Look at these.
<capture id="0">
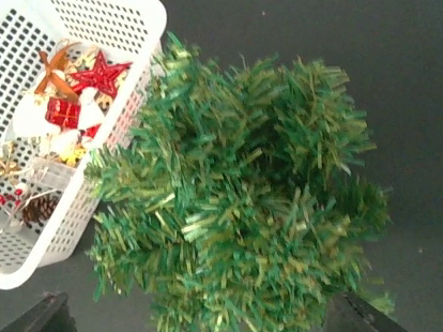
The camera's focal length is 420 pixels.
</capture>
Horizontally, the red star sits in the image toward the left.
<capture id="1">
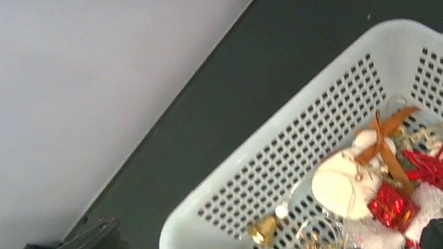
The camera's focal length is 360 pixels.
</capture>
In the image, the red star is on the right.
